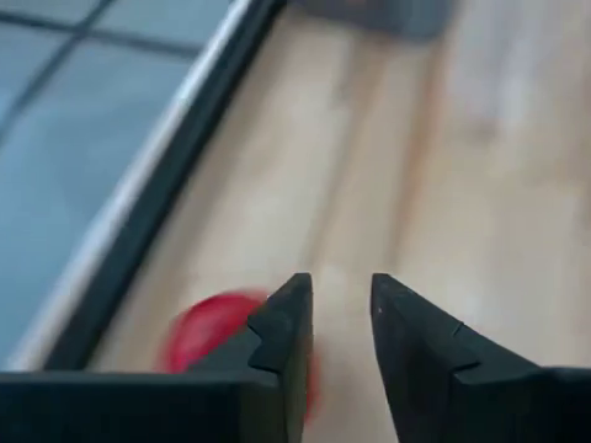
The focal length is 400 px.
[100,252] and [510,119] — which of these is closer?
[100,252]

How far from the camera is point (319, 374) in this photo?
0.659 feet

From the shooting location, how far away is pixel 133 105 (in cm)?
152.8

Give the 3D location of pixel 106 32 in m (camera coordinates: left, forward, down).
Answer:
(0.817, 1.748, -0.818)

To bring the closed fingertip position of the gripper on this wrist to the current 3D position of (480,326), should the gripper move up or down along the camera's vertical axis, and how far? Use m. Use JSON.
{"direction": "down", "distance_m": 0.035}

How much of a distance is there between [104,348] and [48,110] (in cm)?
166.1

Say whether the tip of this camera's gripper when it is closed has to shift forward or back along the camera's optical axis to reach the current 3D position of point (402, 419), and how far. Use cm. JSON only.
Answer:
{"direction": "back", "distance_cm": 2.9}

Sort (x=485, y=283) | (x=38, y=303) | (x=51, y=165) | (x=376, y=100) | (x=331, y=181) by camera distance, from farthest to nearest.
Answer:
(x=51, y=165), (x=38, y=303), (x=376, y=100), (x=331, y=181), (x=485, y=283)

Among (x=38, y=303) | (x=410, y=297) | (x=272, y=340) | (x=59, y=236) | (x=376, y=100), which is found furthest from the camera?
(x=59, y=236)

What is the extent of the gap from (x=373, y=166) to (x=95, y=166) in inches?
54.32

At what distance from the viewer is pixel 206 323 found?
16.4 centimetres

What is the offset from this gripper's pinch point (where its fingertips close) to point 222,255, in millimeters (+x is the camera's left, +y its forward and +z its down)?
(57, 128, 0)

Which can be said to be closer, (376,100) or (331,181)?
(331,181)

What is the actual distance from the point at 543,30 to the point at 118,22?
1.904 metres

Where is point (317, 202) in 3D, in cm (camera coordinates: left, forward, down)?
(-1.4, 24.8, -1.2)

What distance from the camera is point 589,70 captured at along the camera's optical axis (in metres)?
0.275

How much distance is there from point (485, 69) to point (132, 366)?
0.302 metres

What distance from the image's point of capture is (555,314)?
0.663 feet

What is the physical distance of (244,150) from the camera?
27.1cm

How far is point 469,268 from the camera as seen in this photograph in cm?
21.9

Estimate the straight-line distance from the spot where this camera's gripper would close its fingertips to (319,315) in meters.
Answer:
0.110

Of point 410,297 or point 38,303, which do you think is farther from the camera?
point 38,303

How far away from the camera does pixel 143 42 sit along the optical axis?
5.559ft

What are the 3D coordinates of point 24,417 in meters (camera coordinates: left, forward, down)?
(0.025, 0.037, 0.018)

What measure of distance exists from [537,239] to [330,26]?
8.75 inches

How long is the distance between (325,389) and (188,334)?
0.254 feet

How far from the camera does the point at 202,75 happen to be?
283 millimetres
